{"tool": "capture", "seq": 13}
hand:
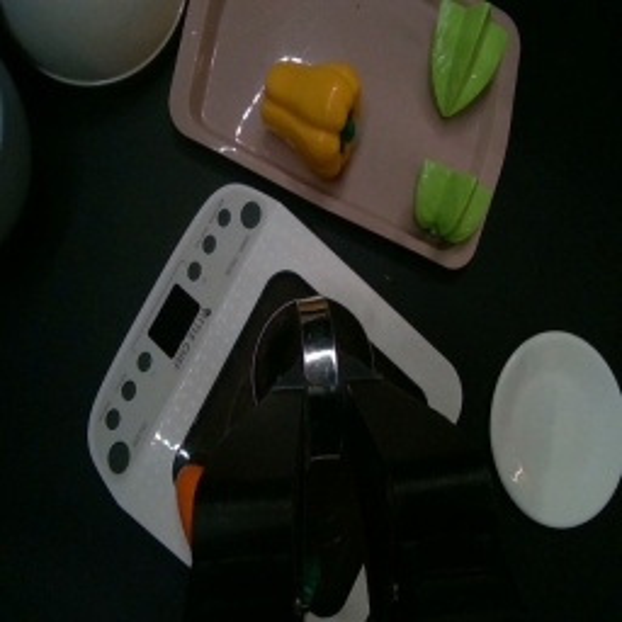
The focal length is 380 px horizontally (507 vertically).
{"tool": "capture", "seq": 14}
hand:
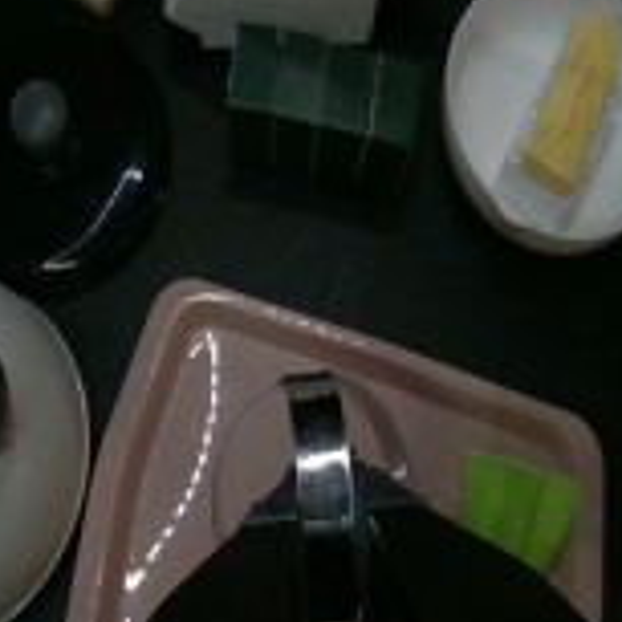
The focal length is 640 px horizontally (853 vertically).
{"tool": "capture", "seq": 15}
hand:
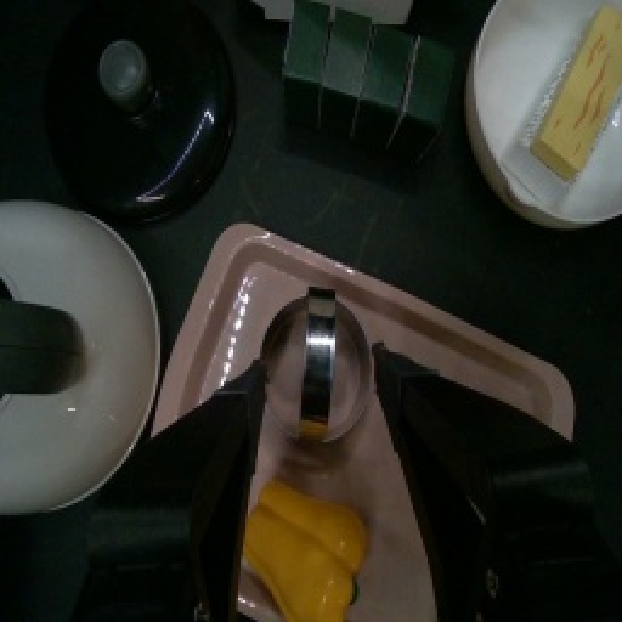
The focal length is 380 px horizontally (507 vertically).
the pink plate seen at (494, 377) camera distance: 231 mm
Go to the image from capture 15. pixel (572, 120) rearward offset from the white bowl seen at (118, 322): 48 mm
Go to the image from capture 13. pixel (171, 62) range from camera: 256 mm
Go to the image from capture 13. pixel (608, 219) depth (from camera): 291 mm
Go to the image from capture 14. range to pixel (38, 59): 338 mm
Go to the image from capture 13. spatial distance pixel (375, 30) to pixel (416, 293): 145 mm
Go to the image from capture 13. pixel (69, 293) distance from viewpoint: 242 mm
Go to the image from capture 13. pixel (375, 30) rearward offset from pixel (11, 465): 37 mm
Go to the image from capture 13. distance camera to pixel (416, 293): 269 mm
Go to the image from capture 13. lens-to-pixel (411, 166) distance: 268 mm
